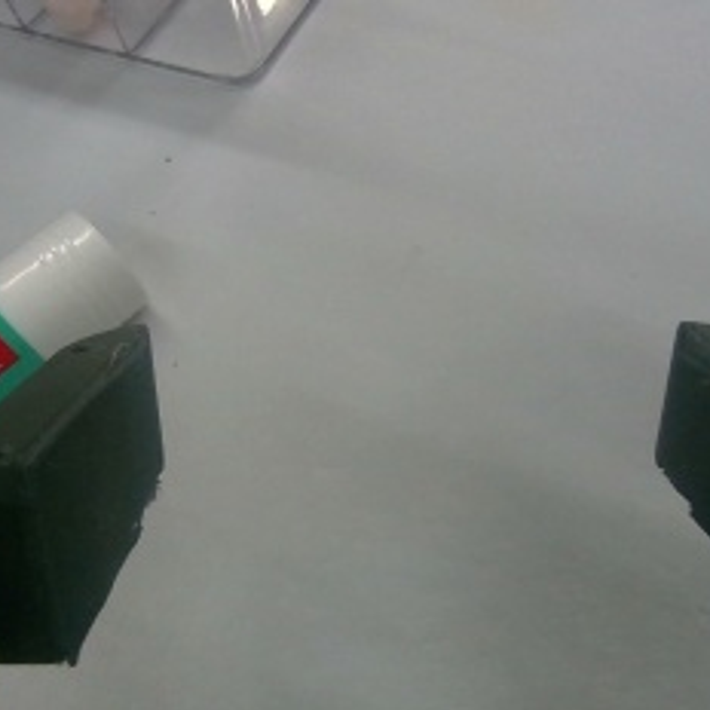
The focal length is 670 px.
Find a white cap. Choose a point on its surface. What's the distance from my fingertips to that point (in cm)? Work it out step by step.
Where the fingertips would meet: pixel (415, 405), depth: about 11.2 cm
White cap: pixel (65, 289), depth: about 13.8 cm
Ahead = object depth - fingertip depth = 13.8 - 11.2 = 2.6 cm
Right of the fingertips: about -7.1 cm
Down from the fingertips: about -2.3 cm
Distance = sqrt(ahead^2 + right^2 + down^2) = sqrt(2.6^2 + (-7.1)^2 + (-2.3)^2) = 7.9 cm
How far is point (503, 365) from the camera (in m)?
0.143
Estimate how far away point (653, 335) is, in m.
0.144
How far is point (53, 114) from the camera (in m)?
0.195
